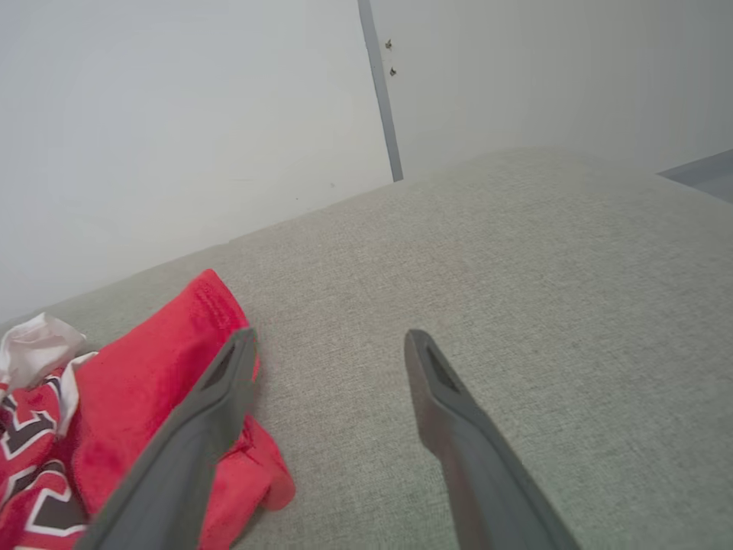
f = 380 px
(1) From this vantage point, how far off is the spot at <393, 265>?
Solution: 290 mm
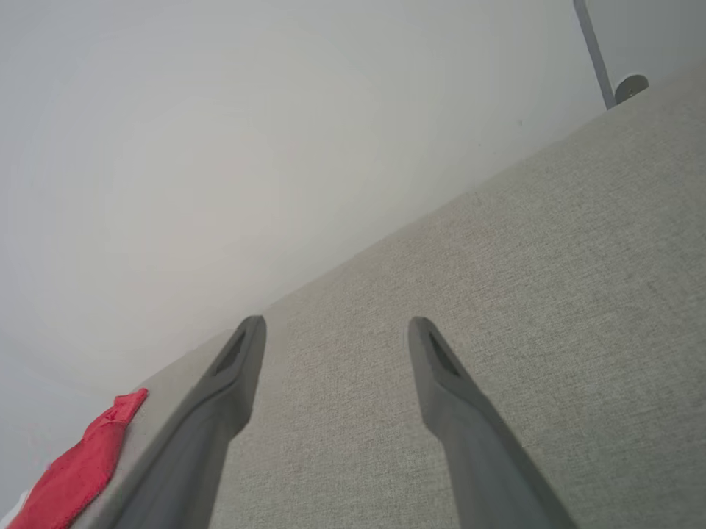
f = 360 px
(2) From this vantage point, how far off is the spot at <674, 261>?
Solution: 193 mm
